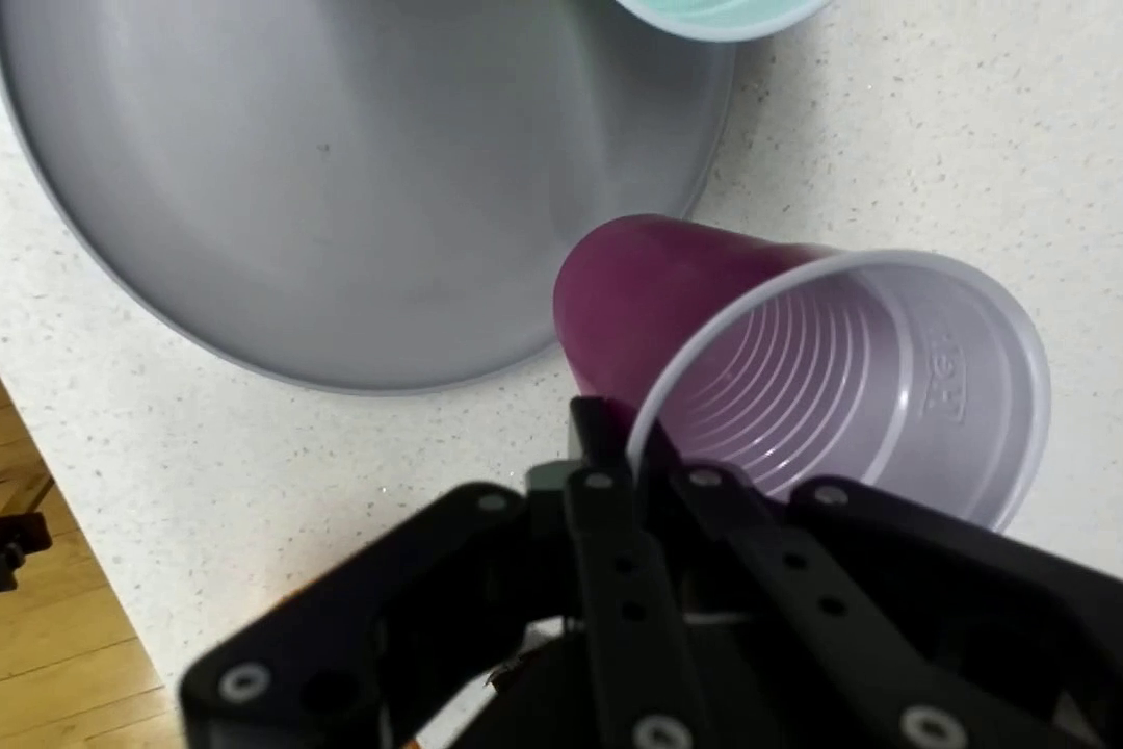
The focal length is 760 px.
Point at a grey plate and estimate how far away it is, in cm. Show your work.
Location: (334, 168)
Endpoints: (52, 196), (697, 196)
Apparent size = 697 - 52 = 645 px
Actual size ≈ 25.2 cm
Distance = focal length × actual size / apparent size = 760 × 25.2 / 645 = 29.7 cm
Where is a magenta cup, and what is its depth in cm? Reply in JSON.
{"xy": [819, 360], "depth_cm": 20.3}
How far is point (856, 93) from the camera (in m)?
0.326
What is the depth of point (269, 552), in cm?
35.0
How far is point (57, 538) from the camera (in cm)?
125.4
